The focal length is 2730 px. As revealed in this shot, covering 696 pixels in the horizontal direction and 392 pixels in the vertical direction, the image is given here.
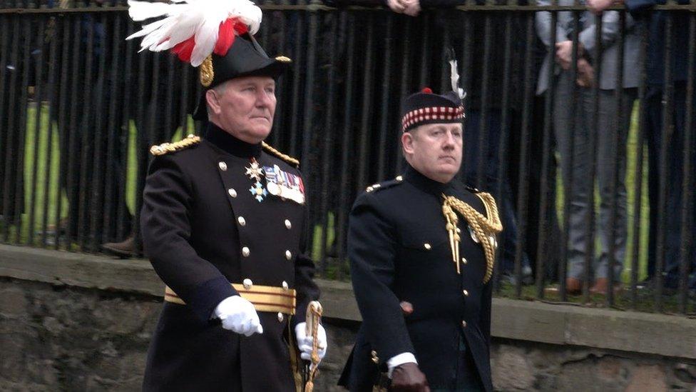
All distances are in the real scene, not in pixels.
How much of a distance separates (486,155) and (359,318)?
107 cm

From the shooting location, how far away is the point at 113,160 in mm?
16359

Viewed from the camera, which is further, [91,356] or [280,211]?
[91,356]

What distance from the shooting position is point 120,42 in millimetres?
16312

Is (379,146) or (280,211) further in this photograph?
(379,146)

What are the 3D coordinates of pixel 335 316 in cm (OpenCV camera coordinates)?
(-7, 63, 1428)

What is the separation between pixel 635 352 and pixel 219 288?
12.9ft

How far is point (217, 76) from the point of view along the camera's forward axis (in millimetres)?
10141

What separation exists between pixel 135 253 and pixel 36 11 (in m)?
1.91

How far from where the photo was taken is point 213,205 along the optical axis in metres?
10.00

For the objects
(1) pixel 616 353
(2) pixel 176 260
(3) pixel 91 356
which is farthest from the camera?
(3) pixel 91 356

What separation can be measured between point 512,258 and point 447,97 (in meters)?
3.37

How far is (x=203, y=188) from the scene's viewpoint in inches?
393

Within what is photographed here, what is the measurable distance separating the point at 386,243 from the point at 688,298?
2.93 meters

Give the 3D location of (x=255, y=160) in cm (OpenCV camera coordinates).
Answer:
(-35, -14, 1045)

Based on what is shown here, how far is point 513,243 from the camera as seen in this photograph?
14.0m

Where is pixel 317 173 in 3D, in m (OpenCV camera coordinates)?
(-0.17, -0.12, 14.92)

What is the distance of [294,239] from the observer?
10.5 metres

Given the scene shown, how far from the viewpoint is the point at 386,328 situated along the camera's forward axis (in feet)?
33.5

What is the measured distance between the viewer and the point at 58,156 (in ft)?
55.2

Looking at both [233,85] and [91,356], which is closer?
[233,85]

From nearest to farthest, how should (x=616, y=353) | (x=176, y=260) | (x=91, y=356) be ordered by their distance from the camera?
(x=176, y=260), (x=616, y=353), (x=91, y=356)

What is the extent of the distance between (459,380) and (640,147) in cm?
293
